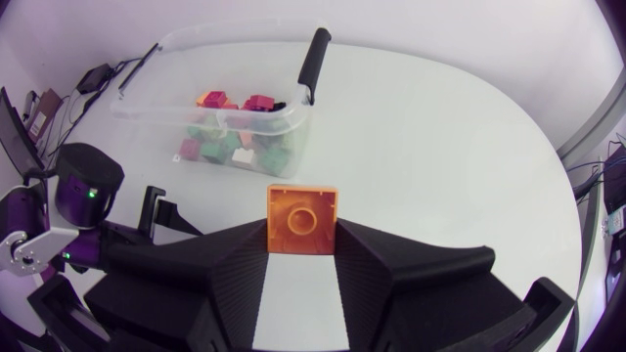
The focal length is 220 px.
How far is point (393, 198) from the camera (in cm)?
31.1
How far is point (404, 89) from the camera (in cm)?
41.1
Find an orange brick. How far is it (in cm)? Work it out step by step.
Location: (301, 217)
Endpoints: (267, 219), (336, 221)
Size in pixels = √((336 - 267)² + (221 - 219)²) = 69 px
Physical size ≈ 3.2 cm
Distance = focal length · physical size / size in pixels = 220 · 3.2 / 69 = 10.2 cm
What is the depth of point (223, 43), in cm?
30.0
